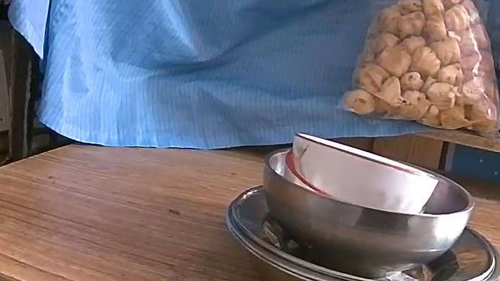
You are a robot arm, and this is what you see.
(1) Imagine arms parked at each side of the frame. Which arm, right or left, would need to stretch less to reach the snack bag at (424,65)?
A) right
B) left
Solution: A) right
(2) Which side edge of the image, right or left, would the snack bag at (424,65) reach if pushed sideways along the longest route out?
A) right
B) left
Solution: B) left
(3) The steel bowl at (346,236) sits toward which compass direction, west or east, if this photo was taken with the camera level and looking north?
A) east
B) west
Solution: A) east
